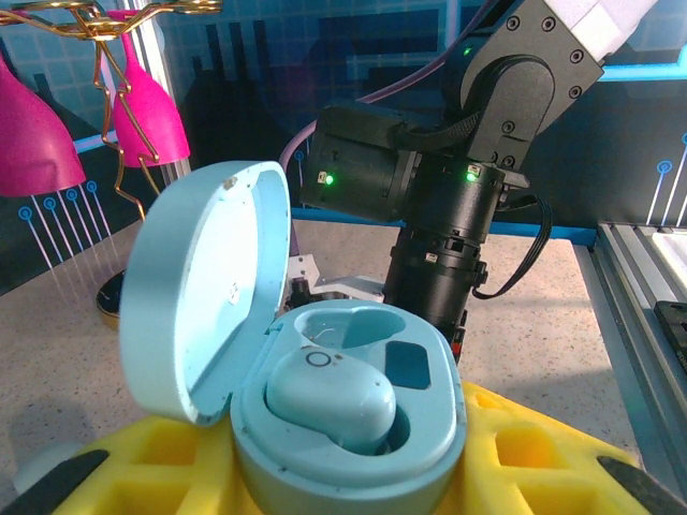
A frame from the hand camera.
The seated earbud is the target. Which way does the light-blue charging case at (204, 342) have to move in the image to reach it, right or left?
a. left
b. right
b

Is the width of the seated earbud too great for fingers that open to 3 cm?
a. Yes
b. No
b

